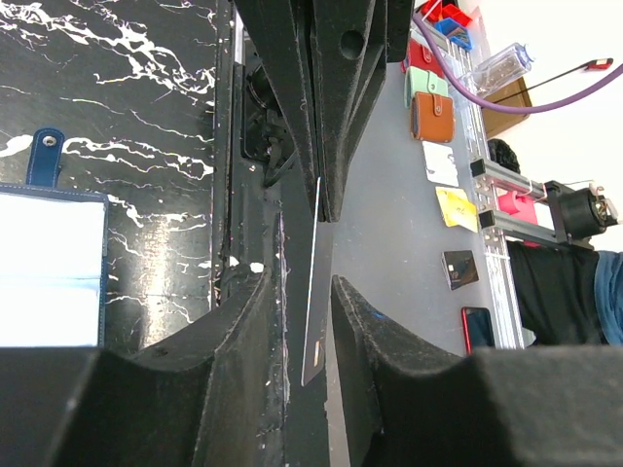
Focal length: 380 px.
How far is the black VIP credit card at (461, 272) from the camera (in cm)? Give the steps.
Real size ~ 5.8 cm
Edges: (455, 251), (465, 284)
Apparent size = sqrt((465 - 455)**2 + (284 - 251)**2) = 34 px
Depth = focal length * real size / apparent size = 380 * 5.8 / 34 = 64.8 cm
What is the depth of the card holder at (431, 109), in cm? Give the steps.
Real size ~ 8.2 cm
Edges: (432, 93), (432, 141)
Apparent size = 141 - 93 = 48 px
Depth = focal length * real size / apparent size = 380 * 8.2 / 48 = 64.9 cm
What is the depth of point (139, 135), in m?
0.38
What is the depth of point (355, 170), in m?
0.56
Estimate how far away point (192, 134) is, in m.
0.42
